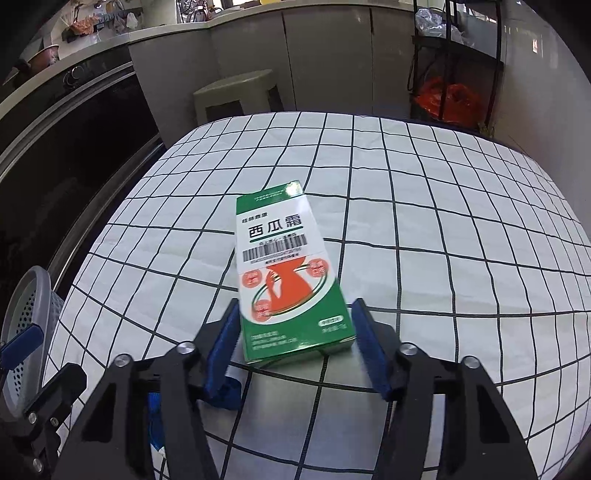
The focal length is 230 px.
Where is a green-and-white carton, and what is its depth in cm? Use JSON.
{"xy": [292, 304], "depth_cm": 10.5}
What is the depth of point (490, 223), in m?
0.149
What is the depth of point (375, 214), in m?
0.168
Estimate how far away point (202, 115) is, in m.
0.680
